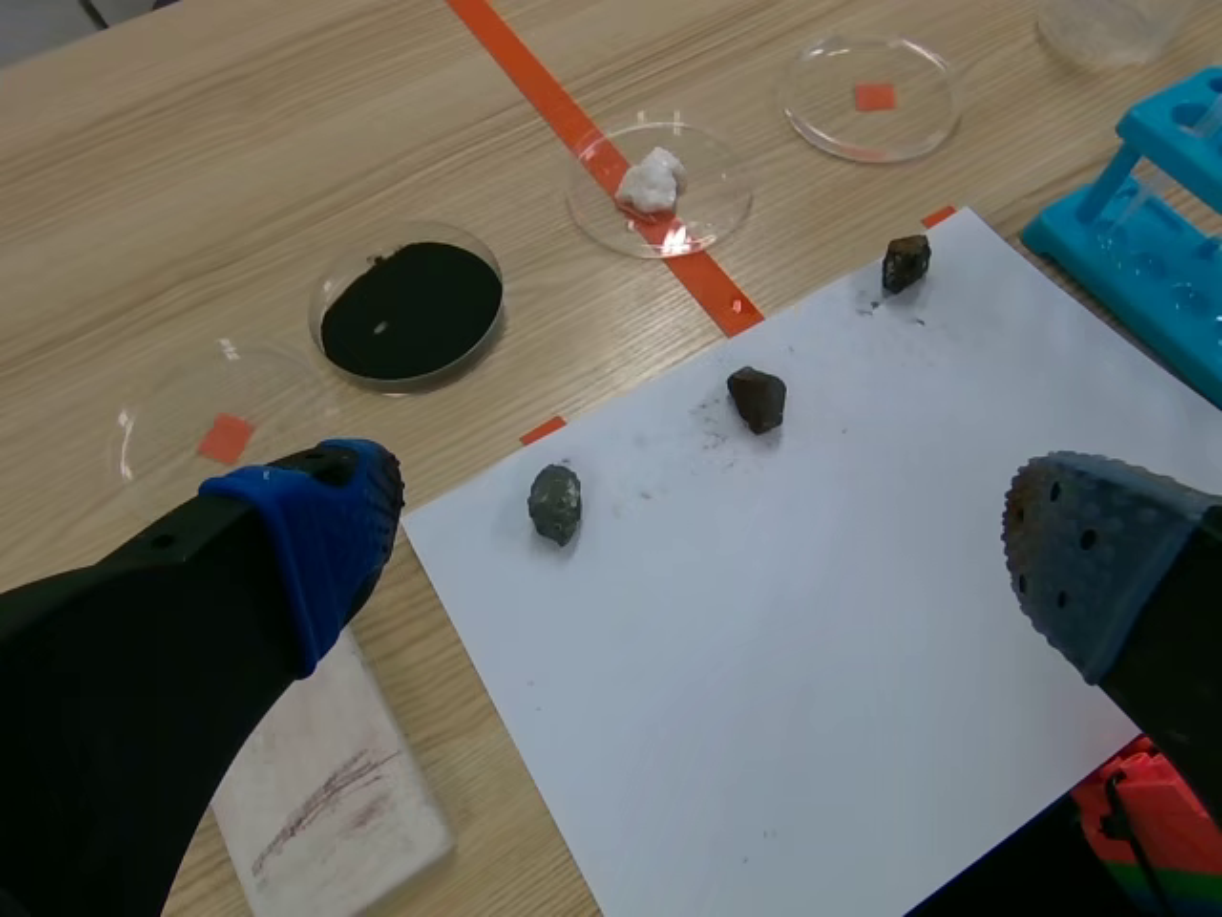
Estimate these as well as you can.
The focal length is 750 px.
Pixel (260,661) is 19 cm above the table.
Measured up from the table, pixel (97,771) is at 21 cm.
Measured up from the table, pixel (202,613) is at 20 cm.
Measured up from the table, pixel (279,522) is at 20 cm.
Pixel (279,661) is 18 cm above the table.
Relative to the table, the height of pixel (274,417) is 0 cm.
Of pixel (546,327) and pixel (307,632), pixel (307,632) is higher.
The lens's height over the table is 28 cm.
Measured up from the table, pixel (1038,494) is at 18 cm.
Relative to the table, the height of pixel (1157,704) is 19 cm.
